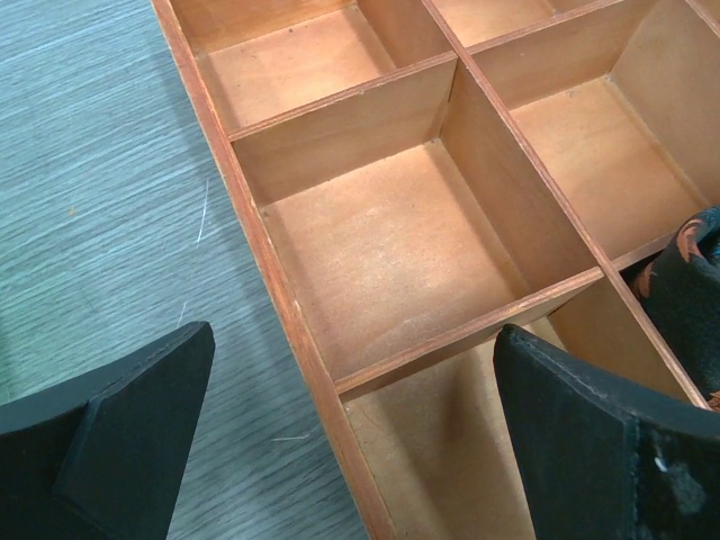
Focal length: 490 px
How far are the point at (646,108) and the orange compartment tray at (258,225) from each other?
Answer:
17.1 centimetres
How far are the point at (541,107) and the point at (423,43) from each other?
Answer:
6.1 centimetres
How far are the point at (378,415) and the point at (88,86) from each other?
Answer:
19.2 centimetres
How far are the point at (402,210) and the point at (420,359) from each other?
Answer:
7.1 centimetres
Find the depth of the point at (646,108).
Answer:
20.2 centimetres
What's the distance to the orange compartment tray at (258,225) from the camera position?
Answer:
13.5 centimetres
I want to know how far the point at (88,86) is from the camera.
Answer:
21.8 centimetres
